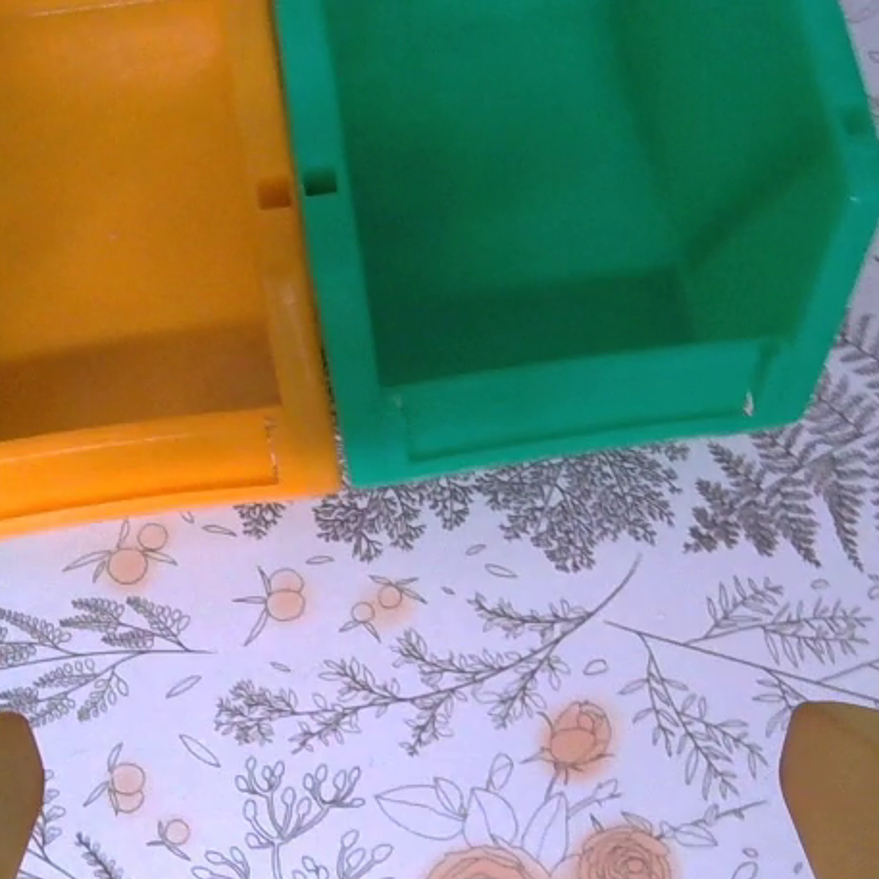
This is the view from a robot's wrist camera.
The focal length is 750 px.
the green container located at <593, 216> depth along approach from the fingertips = 6.8 inches
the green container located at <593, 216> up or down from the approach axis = up
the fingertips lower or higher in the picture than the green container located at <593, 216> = lower
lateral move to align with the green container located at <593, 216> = right 2.3 inches
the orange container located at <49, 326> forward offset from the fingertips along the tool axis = 5.9 inches
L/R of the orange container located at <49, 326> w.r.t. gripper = left
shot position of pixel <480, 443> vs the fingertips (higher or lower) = higher
